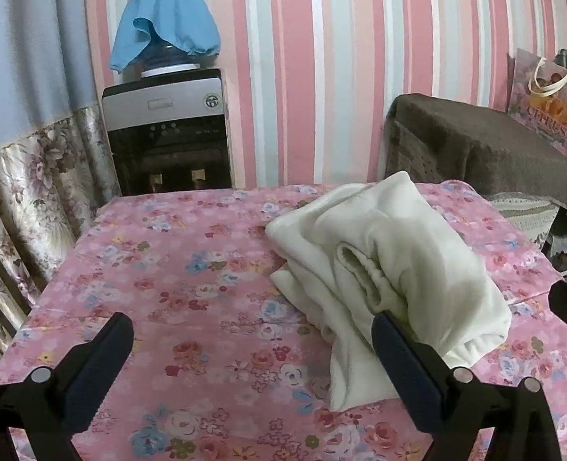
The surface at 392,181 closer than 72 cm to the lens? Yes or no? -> Yes.
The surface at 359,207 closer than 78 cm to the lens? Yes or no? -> Yes.
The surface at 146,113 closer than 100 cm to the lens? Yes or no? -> Yes.
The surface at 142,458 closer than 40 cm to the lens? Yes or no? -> Yes.
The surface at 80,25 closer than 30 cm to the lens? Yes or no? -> No.
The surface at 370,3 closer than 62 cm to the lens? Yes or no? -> No.
